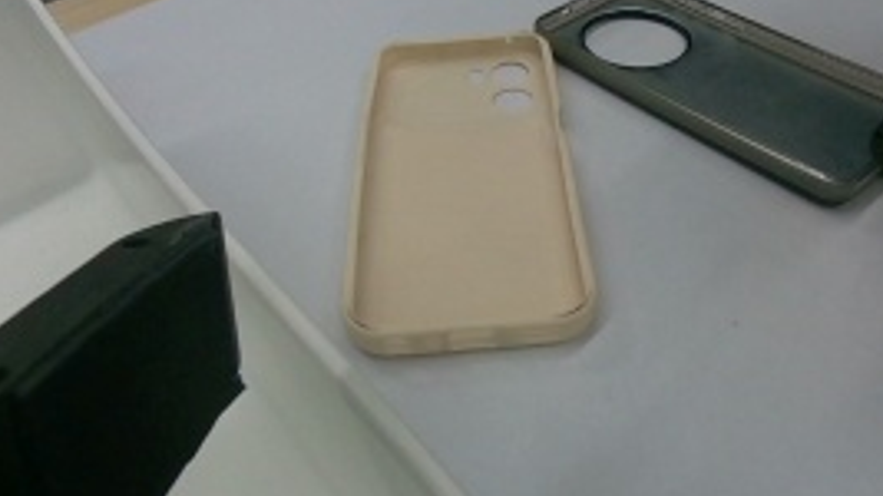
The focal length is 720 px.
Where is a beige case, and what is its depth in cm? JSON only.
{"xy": [467, 276], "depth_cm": 24.4}
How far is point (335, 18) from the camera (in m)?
0.38
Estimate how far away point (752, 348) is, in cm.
22.0
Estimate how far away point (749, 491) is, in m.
0.19
